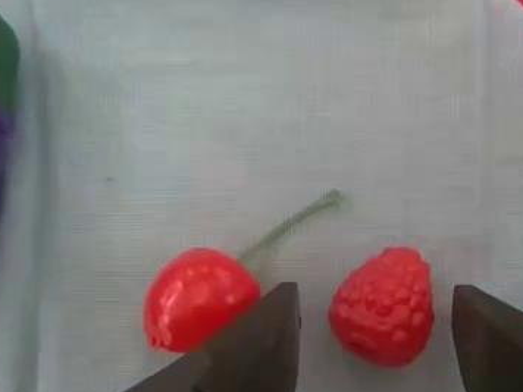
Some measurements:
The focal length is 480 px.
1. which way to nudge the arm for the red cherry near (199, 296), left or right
left
